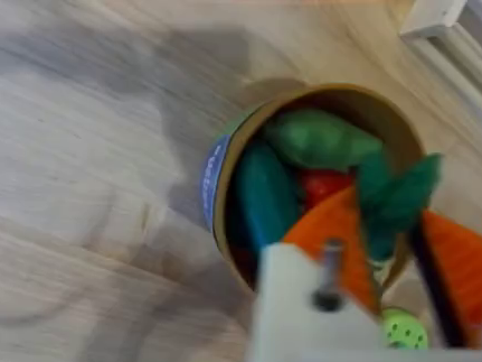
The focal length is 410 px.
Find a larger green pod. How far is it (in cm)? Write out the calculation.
Location: (320, 138)
Opposite edges: (310, 169), (334, 114)
Size in pixels = sqrt((334 - 310)^2 + (169 - 114)^2) = 60 px
Actual size ≈ 3.5 cm
Distance from the camera = focal length * actual size / size in pixels = 410 * 3.5 / 60 = 23.9 cm
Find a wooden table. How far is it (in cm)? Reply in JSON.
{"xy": [50, 191], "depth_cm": 25.9}
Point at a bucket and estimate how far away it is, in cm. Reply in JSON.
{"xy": [219, 185], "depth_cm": 20.5}
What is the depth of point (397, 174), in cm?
27.2
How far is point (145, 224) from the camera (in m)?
0.29
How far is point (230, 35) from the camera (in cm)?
28.5
